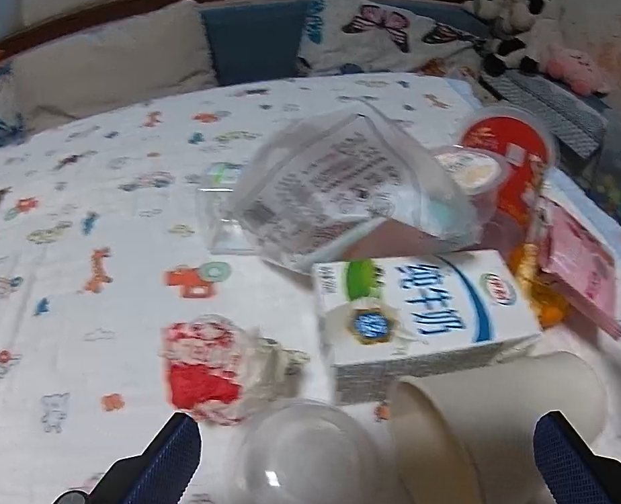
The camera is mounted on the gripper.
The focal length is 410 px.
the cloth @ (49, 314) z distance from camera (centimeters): 25.4
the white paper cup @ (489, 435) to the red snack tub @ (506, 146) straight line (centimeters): 21.9
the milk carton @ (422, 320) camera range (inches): 7.4
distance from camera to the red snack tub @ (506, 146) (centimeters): 27.0
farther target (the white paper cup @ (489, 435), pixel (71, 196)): pixel (71, 196)
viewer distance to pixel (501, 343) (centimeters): 17.8
